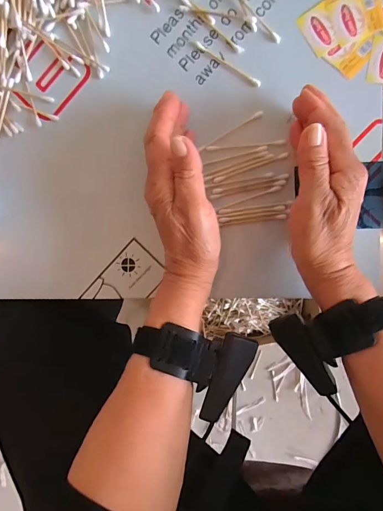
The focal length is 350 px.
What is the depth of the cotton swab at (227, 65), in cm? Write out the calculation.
Opposite edges: (190, 41), (260, 86)
True size ≈ 7.6 cm
Size in the image = √((260 − 190)² + (86 − 41)²) = 83 px
Depth = focal length × true size / size in the image = 350 × 7.6 / 83 = 32.0 cm
